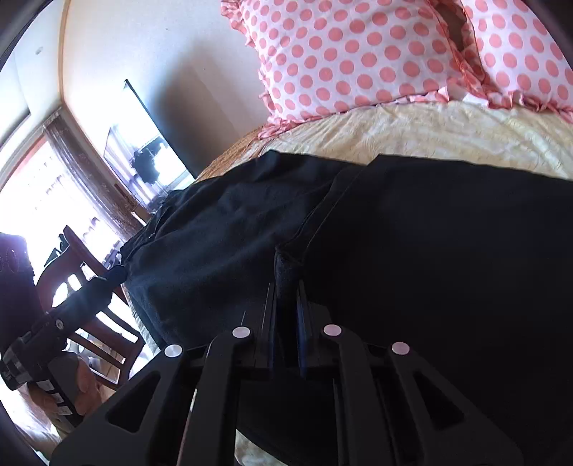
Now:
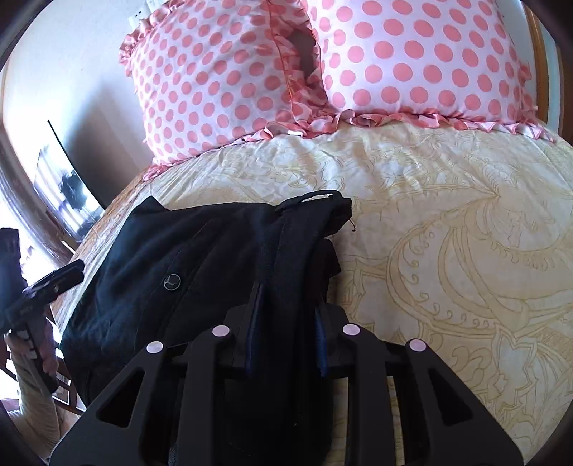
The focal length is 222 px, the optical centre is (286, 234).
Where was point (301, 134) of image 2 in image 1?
[485, 103]
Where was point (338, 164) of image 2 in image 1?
[543, 139]
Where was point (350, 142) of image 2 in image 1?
[532, 121]
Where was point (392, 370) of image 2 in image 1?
on the gripper
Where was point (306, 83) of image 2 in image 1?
[462, 56]
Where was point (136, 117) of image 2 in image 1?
[242, 75]
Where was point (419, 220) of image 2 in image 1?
out of view
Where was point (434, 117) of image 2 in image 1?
out of view
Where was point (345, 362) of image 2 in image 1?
on the gripper
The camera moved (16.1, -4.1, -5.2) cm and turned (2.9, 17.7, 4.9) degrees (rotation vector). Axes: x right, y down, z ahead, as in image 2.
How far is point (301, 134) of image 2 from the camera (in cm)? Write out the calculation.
In image 1: (485, 103)
Lens distortion: too large to triangulate
Depth: about 29.0 cm
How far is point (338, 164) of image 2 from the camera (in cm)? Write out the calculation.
In image 1: (543, 139)
Lens distortion: too large to triangulate
Depth: about 21.8 cm
